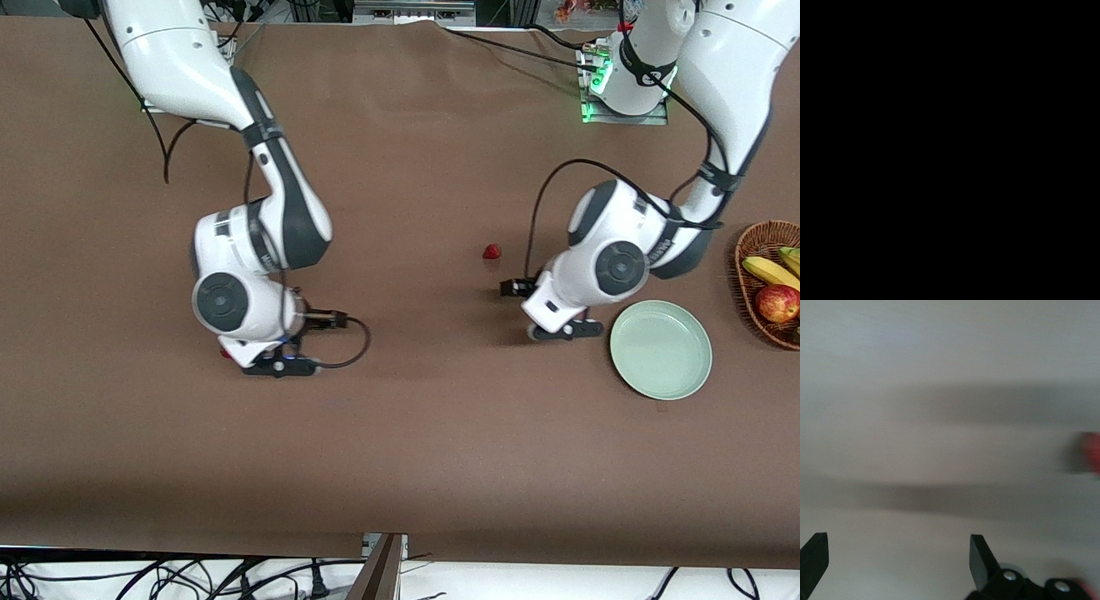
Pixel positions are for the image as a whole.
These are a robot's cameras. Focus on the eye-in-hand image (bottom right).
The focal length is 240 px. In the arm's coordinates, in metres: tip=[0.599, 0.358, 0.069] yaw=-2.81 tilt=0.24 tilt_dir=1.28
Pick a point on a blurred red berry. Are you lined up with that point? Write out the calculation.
Blurred red berry: pixel (1098, 453)
Where the gripper would land: (915, 492)
Offset right in the picture ≈ 0.145 m
Offset up in the picture ≈ 0.047 m
Picture right, in the arm's axes = (cos(yaw), sin(yaw)) = (cos(-2.81), sin(-2.81)) = (-0.946, -0.326)
Picture up, in the arm's axes = (-sin(yaw), cos(yaw)) = (0.326, -0.946)
Move = offset right · picture right + offset up · picture up = 0.145 · (-0.946, -0.326) + 0.047 · (0.326, -0.946) = (-0.122, -0.092) m
Target = tip + move = (0.599, 0.358) + (-0.122, -0.092) = (0.477, 0.266) m
Distance to move = √((-0.122)² + (-0.092)²) = 0.153 m
Lined up (within 0.02 m)? 0.153 ≥ 0.02, so no
